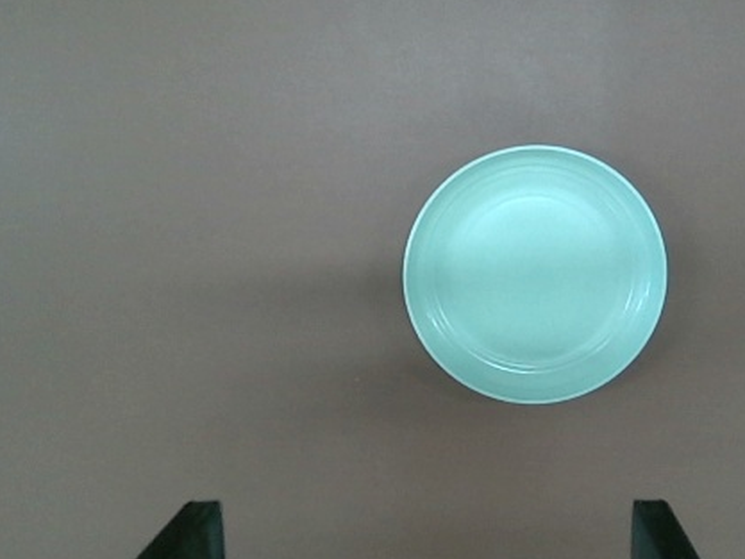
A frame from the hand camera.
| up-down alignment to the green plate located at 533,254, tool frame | 3 cm up |
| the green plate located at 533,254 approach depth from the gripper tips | 38 cm |
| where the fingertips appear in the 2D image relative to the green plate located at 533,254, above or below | Below |
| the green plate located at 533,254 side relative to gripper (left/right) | Right |
